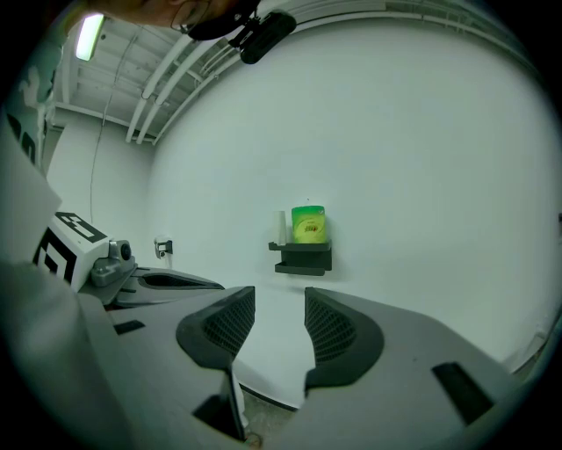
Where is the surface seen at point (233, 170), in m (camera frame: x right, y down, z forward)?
(-0.225, -0.265, 0.584)

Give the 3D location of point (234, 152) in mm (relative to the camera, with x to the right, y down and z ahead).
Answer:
(-223, -359, 583)

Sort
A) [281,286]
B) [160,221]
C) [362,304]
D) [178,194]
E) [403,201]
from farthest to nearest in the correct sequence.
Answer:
1. [160,221]
2. [178,194]
3. [281,286]
4. [403,201]
5. [362,304]

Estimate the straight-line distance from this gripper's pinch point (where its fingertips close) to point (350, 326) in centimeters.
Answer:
6.7

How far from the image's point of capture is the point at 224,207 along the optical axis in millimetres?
606

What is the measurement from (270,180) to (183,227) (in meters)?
0.739

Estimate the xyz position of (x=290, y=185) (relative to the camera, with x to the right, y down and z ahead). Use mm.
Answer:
(34, -140, 453)

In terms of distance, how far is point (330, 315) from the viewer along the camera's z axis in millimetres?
73

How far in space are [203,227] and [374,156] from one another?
836mm

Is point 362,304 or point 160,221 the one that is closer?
point 362,304

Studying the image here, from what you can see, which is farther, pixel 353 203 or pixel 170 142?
pixel 170 142

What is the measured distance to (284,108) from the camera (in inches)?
18.31

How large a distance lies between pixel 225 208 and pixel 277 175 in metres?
0.299

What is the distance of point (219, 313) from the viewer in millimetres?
66

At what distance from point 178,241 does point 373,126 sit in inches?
49.84

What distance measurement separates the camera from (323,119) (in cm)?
39.6

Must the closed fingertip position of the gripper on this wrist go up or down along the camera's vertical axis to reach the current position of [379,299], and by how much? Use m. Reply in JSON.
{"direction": "down", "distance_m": 0.170}

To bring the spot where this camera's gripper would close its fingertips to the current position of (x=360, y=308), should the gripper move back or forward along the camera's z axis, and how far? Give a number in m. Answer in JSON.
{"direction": "back", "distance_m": 0.040}

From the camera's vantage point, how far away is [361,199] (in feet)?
1.157

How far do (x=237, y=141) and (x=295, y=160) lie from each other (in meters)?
0.354

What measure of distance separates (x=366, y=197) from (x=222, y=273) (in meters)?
0.685

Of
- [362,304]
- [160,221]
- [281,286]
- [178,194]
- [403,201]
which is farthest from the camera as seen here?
[160,221]

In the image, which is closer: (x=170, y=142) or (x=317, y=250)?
(x=317, y=250)

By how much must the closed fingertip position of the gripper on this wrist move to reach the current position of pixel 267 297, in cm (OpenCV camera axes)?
(-4.6, 23.3, 38.7)

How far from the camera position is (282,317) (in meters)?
0.465

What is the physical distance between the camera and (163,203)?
103.4cm

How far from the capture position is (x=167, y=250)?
92.0 centimetres
